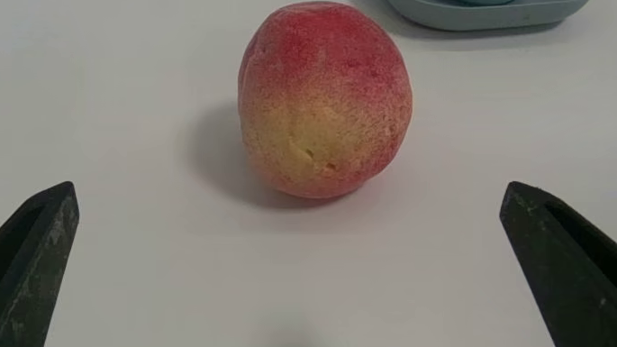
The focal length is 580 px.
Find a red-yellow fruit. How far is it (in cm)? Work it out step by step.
Pixel: (324, 84)
Edge pixels: (324, 2), (324, 197)
Size in pixels = 197 - 2 = 195 px
Physical size ~ 7.4 cm
Depth = focal length * physical size / size in pixels = 580 * 7.4 / 195 = 22.0 cm
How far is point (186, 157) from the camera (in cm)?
27.1
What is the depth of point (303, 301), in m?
0.212
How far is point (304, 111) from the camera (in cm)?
20.9
